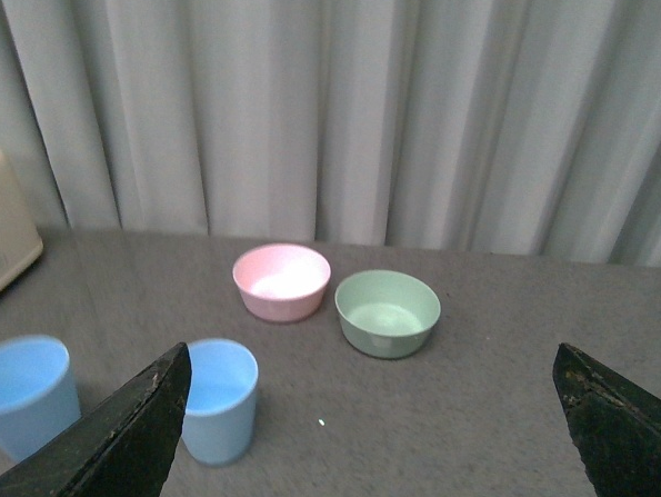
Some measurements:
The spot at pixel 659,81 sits 57.8 cm from the camera.
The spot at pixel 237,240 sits 69.7 cm from the camera.
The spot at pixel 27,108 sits 61.4 cm from the camera.
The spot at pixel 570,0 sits 54.3 cm from the camera.
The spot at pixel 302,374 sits 46.3 cm from the camera.
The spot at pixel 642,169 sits 63.2 cm from the camera.
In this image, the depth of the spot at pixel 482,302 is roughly 58.4 cm.
